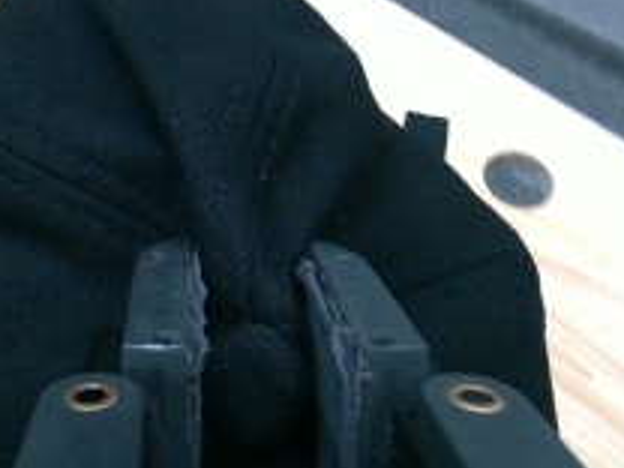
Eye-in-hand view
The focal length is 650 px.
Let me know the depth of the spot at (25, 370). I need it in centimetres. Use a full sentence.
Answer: In camera coordinates, the spot at (25, 370) has a depth of 11.2 cm.
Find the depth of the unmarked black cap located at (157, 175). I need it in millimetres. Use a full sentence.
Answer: The camera is separated from the unmarked black cap located at (157, 175) by 119 mm.
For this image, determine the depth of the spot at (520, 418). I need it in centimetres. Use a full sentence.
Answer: The distance between the lens and the spot at (520, 418) is 7.3 cm.
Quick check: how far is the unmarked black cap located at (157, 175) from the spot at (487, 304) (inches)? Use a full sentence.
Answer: A string stretched from the unmarked black cap located at (157, 175) to the spot at (487, 304) would measure 2.8 in.
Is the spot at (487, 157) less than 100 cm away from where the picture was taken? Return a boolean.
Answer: True
